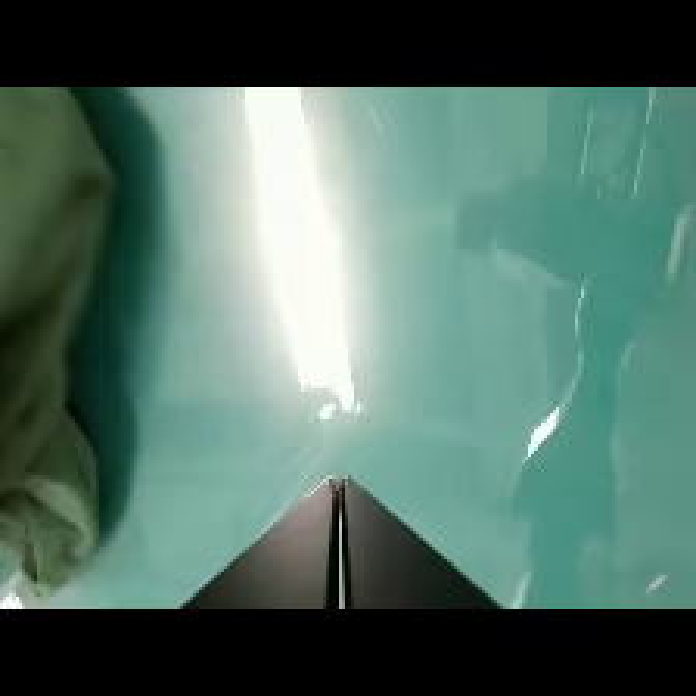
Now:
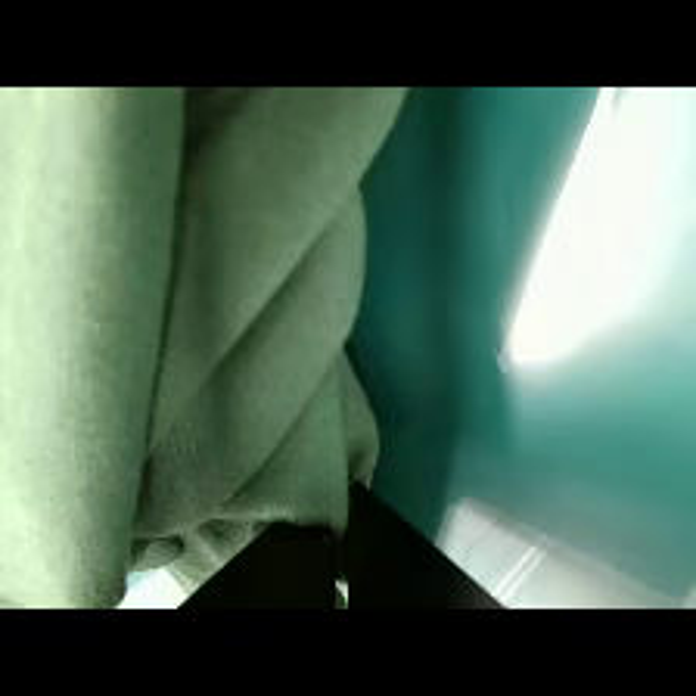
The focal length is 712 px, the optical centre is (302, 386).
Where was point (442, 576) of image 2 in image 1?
on the gripper
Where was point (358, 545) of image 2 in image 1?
on the gripper
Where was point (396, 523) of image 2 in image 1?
on the gripper
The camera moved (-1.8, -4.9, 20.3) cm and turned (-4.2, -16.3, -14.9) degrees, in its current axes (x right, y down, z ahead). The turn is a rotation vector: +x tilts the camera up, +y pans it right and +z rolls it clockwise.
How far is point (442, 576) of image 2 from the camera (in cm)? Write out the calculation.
Match in image 1: it moves with the camera, so can't triangulate
Depth: about 11.4 cm
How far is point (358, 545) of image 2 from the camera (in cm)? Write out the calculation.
Match in image 1: it moves with the camera, so can't triangulate
Depth: about 13.1 cm
